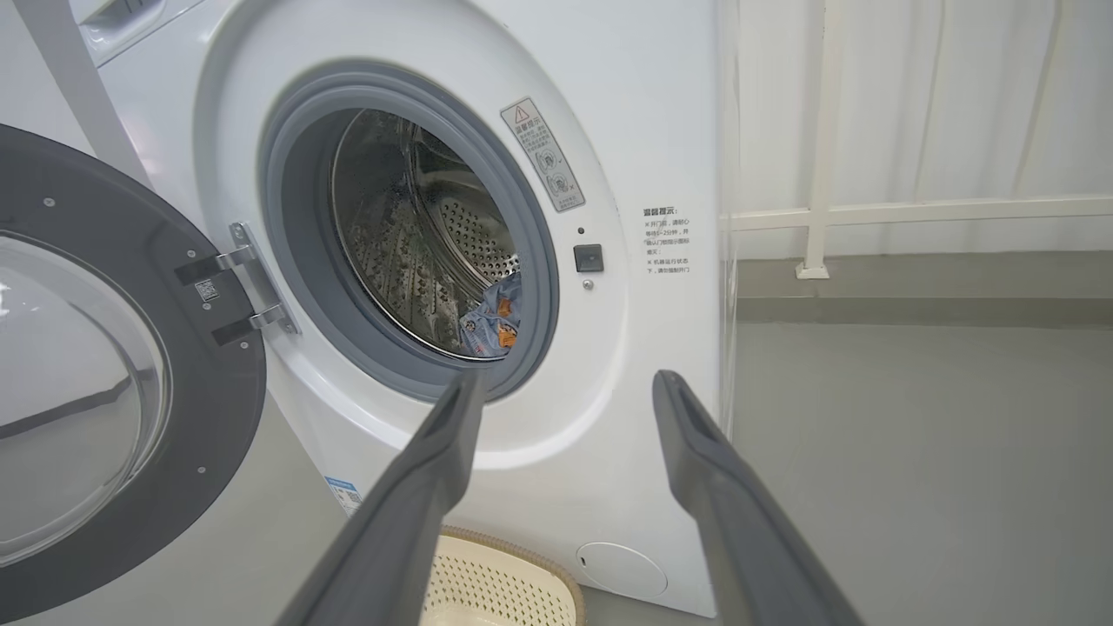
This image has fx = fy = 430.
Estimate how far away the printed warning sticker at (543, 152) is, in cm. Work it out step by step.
True span ≈ 8.0 cm
Opposite edges: (515, 104), (575, 207)
Span in the image = √((575 − 515)² + (207 − 104)²) = 119 px
Depth = focal length × true span ÷ span in the image = 430 × 8.0 ÷ 119 = 28.9 cm
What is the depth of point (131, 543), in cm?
40.6
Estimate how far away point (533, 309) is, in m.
0.359
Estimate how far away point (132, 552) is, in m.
0.408
